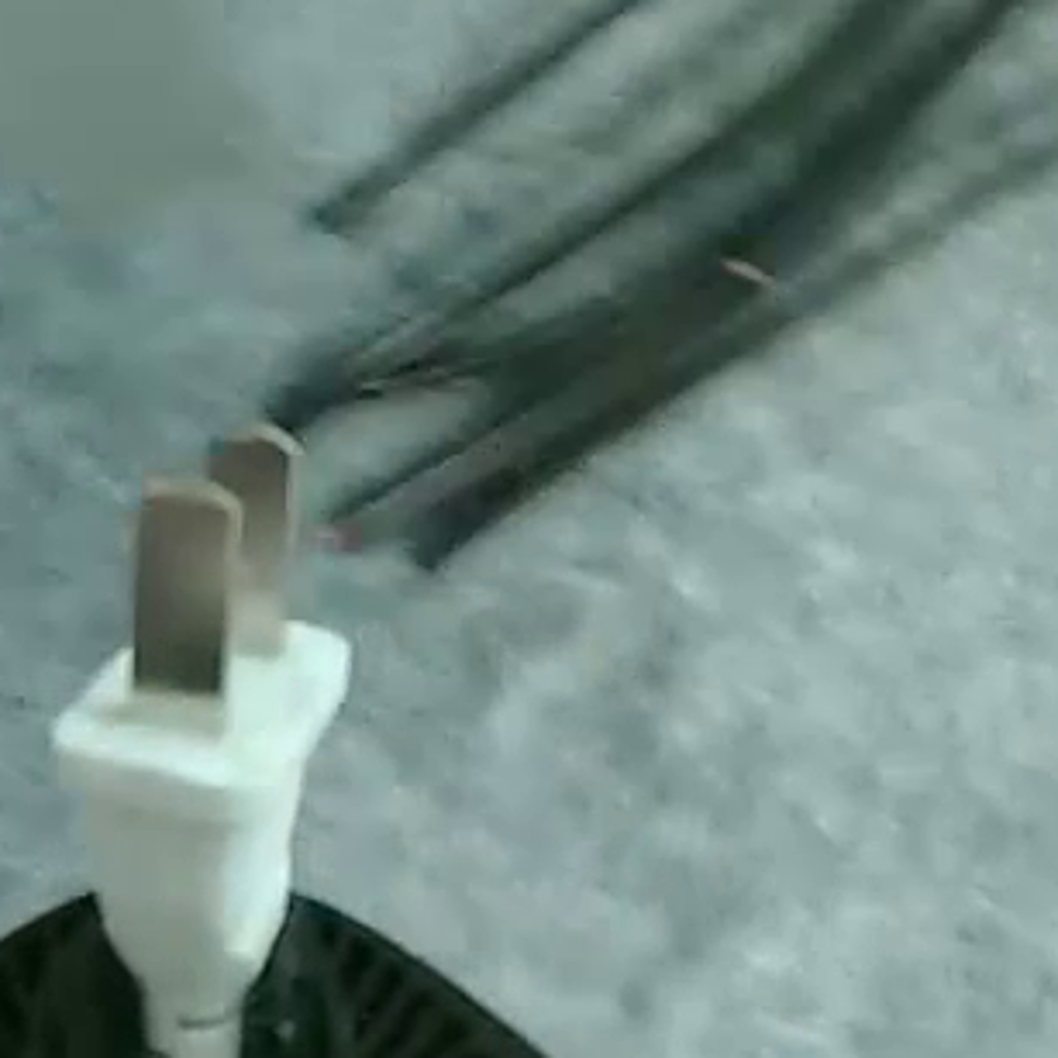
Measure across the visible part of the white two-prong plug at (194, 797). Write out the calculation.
Physical size ≈ 1.5 cm
Edge pixels: (61, 766), (293, 820)
Apparent size = sqrt((293 - 61)^2 + (820 - 766)^2) = 238 px
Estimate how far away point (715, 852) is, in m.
0.19
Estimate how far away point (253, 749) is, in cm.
8.9
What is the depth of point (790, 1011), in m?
0.18
